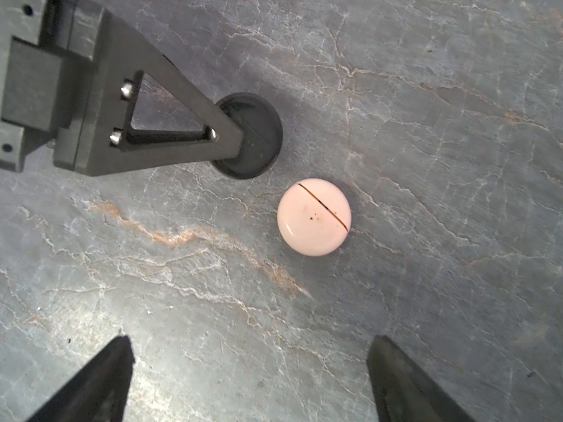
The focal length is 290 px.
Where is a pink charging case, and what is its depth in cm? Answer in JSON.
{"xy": [315, 217], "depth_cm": 19.2}
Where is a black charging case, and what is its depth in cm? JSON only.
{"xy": [257, 135], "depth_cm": 17.7}
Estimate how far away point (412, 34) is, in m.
0.245
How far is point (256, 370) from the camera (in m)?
0.193
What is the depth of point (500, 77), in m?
0.232
